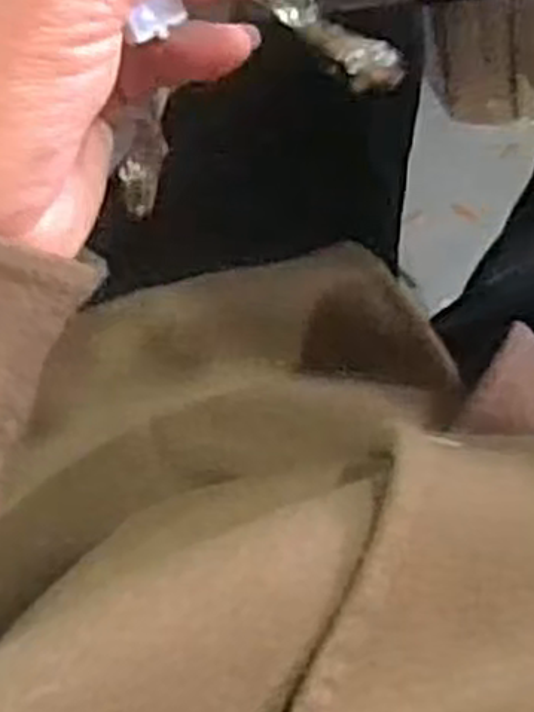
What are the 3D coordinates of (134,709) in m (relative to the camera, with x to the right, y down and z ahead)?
(-0.025, 0.066, 0.212)

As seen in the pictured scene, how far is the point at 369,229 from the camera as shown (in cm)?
55.3

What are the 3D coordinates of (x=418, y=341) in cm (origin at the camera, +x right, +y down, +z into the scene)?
(5.6, -0.6, 41.1)

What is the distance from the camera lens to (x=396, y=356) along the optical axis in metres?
0.41

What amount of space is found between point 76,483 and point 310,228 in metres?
0.21

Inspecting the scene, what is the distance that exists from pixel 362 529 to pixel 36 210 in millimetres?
103

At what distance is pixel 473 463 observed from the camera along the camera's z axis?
10.50 inches

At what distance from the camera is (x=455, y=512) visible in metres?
0.25

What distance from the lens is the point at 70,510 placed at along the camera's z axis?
37.9 cm

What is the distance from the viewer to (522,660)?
25.8 centimetres

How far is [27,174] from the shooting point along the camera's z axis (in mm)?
238

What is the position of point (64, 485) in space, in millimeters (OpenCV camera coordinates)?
(-72, 45, 390)

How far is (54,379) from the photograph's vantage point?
0.47 metres

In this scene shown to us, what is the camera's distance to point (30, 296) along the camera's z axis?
0.25 m
